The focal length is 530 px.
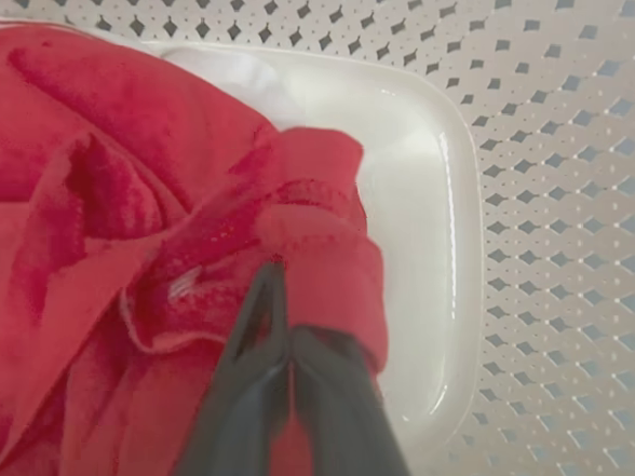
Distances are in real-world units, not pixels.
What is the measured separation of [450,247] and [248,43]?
5.32 inches

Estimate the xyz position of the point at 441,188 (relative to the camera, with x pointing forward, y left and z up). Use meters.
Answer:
(0.264, -0.060, 0.024)

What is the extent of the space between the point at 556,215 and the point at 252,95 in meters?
0.139

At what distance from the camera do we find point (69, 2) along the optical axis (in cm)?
19.0

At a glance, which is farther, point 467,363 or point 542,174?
point 467,363

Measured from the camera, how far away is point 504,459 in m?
0.219

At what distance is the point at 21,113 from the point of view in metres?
0.177

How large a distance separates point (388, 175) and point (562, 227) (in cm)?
8.4

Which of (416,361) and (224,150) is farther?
(416,361)

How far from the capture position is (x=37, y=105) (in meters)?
0.179

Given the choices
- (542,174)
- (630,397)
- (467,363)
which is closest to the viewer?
(630,397)

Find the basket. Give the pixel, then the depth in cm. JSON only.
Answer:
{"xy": [585, 141], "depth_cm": 19.6}

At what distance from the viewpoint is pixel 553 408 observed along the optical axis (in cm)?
20.8

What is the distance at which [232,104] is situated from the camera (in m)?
0.211

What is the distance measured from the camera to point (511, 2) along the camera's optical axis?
7.17 inches

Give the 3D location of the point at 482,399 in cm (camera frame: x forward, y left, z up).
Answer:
(24.6, -7.6, -7.5)

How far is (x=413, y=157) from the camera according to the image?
0.862 feet

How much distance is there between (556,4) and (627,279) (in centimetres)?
9.5
